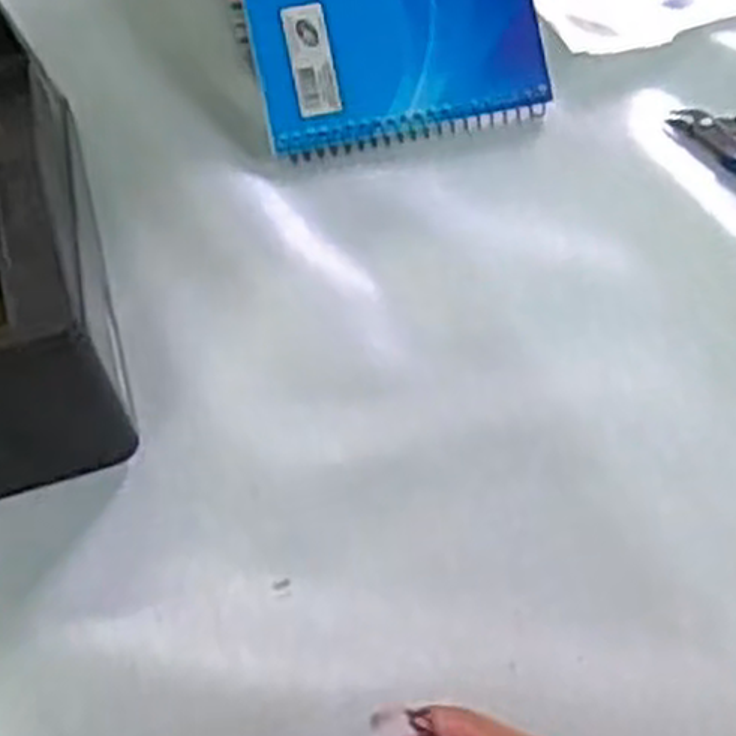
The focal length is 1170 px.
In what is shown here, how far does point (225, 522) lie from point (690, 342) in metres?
0.195

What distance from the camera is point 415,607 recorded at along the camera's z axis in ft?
1.363

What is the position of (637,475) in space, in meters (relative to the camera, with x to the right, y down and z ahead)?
(0.100, 0.040, 0.437)

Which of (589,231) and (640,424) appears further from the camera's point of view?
(589,231)

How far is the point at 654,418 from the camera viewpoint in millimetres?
449

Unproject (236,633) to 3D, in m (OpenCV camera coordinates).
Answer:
(-0.046, 0.093, 0.415)

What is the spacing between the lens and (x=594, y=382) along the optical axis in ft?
1.507

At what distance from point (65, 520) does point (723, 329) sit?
0.877 ft

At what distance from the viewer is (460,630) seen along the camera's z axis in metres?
0.409

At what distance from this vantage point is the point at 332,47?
532 millimetres

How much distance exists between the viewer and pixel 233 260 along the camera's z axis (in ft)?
1.659

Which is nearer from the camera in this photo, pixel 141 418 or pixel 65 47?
pixel 141 418

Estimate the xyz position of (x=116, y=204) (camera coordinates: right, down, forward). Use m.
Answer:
(-0.114, -0.074, 0.528)

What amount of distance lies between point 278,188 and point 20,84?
11.9 cm

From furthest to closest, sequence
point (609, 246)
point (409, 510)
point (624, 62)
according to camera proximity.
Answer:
1. point (624, 62)
2. point (609, 246)
3. point (409, 510)

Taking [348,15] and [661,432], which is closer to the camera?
[661,432]

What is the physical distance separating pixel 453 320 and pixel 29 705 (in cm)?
21.4

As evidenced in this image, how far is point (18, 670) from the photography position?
16.29 inches

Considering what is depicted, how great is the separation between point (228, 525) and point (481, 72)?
0.239 metres

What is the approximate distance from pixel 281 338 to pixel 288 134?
10.6cm

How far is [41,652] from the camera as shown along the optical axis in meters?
0.415

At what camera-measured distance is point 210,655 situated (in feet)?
1.348

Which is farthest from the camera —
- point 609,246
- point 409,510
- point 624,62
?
point 624,62
